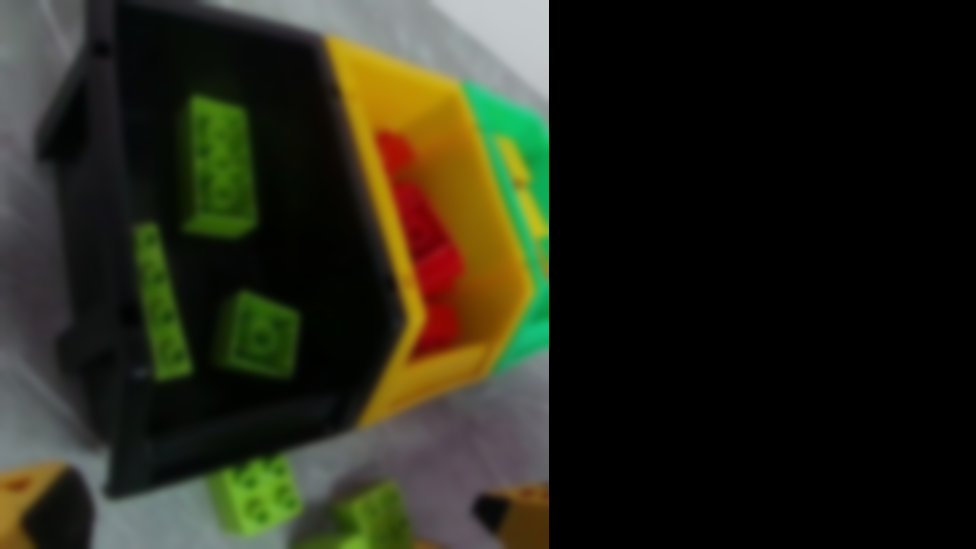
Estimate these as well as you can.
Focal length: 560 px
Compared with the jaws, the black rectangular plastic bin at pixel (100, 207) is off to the left.
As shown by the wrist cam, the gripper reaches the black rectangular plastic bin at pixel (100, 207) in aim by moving up.
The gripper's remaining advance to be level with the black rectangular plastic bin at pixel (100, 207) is 0.082 m.
